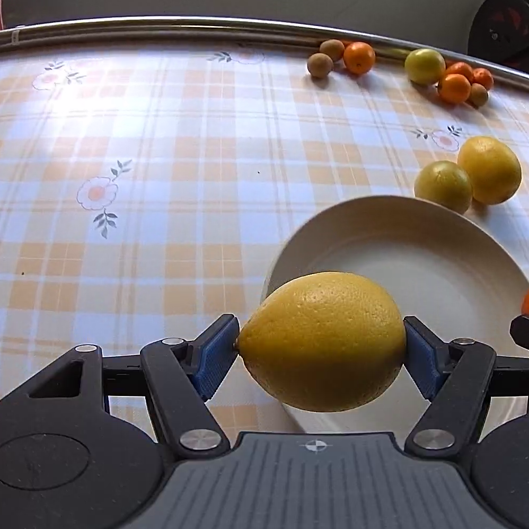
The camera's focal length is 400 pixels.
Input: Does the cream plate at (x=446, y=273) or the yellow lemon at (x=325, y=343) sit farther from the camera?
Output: cream plate
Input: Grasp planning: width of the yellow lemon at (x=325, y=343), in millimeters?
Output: 54
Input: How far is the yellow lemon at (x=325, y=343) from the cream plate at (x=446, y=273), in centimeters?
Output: 18.4
